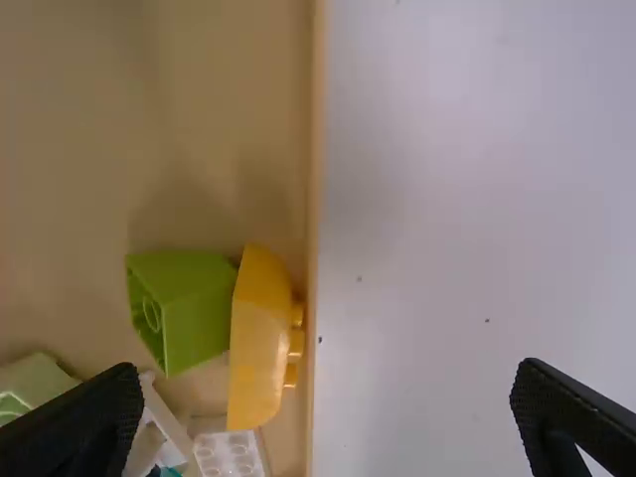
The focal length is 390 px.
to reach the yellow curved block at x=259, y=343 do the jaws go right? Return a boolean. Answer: False
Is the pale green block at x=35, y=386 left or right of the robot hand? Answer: Left
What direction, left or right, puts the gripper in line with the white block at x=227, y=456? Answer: Left
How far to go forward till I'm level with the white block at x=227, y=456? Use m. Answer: 0.055 m
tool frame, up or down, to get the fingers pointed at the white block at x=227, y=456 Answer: Down
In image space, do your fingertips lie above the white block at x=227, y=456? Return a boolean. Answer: True
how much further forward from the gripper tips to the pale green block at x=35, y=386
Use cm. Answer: 3.8 cm
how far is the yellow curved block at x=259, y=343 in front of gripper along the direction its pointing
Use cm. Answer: 2.9 cm
